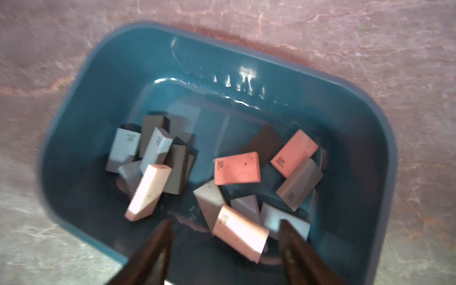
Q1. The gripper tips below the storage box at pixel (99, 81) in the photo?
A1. Yes.

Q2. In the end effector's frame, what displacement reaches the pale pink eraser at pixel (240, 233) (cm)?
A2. Right 1.3 centimetres, down 4.1 centimetres, forward 2.7 centimetres.

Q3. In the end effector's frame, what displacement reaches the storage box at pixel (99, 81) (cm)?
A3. Left 11.7 centimetres, up 6.7 centimetres, forward 9.0 centimetres.

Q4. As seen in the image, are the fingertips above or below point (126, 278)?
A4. Above.

